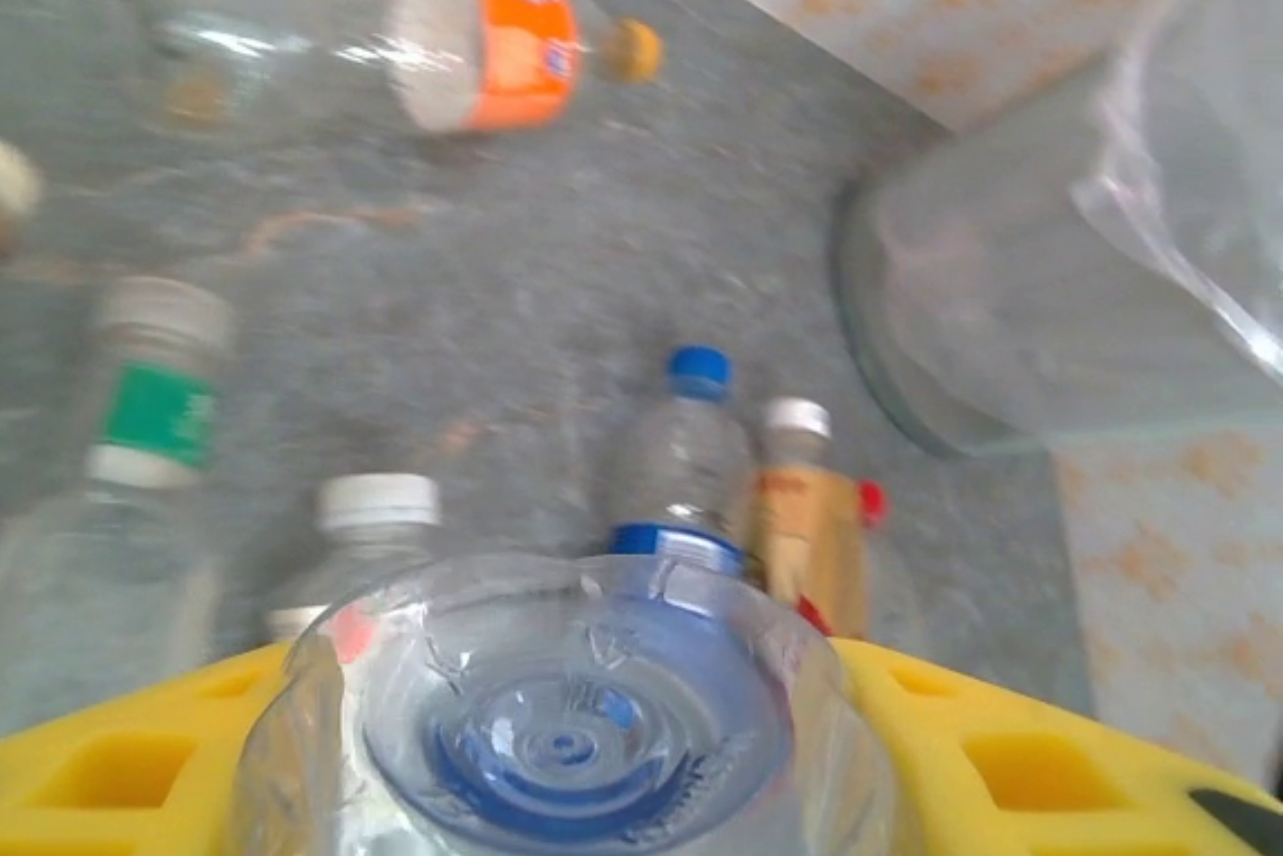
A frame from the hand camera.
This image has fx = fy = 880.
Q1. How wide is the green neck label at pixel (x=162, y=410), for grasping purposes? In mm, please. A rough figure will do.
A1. 28 mm

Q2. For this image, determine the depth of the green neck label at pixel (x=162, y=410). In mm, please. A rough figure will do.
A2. 260 mm

